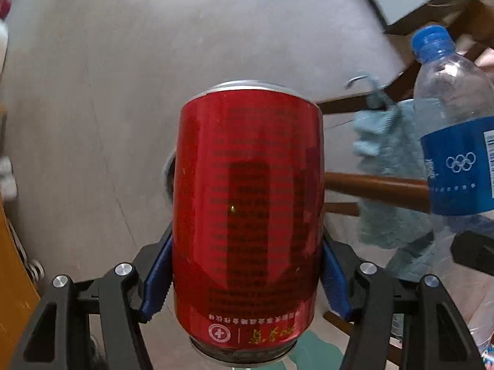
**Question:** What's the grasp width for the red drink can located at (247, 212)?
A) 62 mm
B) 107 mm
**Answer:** A

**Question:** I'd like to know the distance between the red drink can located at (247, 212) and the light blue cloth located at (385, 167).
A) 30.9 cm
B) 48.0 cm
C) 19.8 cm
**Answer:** B

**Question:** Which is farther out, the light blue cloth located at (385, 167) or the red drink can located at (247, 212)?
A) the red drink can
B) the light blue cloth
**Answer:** B

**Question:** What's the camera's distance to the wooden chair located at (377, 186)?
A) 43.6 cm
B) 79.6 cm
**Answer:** A

